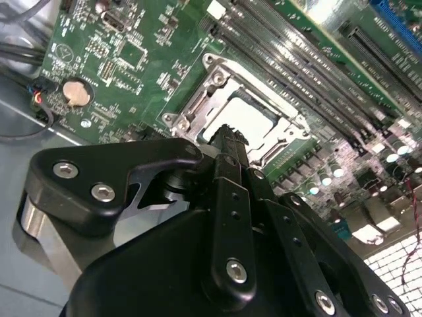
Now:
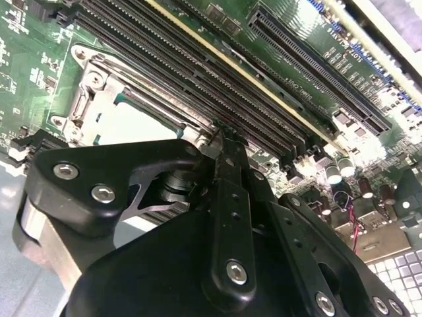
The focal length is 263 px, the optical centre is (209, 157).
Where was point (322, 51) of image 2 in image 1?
[390, 56]
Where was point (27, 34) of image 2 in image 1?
[169, 46]
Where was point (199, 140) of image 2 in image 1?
[288, 129]
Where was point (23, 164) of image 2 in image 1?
hidden
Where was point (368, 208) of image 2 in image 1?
[418, 182]
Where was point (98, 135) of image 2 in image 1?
[204, 128]
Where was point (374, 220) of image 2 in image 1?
out of view
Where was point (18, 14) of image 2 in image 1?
[168, 31]
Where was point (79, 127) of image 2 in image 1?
[189, 121]
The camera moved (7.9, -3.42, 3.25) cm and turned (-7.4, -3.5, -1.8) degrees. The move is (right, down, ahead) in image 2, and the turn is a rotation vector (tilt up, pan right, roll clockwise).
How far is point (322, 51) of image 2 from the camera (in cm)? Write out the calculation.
In image 1: (390, 56)
Lens distortion: small
Corrected for the turn = (390, 56) rotated by (7.4, 3.5, 1.8) degrees = (431, 15)
Shift in x = 431 - 322 = 109 px
Pixels from centre = 431 - 209 = 222 px
Depth = (focal length · move right - pixels from centre · move ahead) / shift = (263 · 7.9 - 222 · 3.25) / 109 = (2077.7 - 721.5) / 109 = 1356.2 / 109 = 12.4 cm
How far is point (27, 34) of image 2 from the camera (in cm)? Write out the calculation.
In image 1: (169, 46)
Lens distortion: small
Corrected for the turn = (169, 46) rotated by (7.4, 3.5, 1.8) degrees = (187, 3)
Shift in x = 187 - 27 = 160 px
Pixels from centre = 187 - 209 = -22 px
Depth = (focal length · move right - pixels from centre · move ahead) / shift = (263 · 7.9 - (-22) · 3.25) / 160 = (2077.7 - (-71.5)) / 160 = 2149.2 / 160 = 13.4 cm
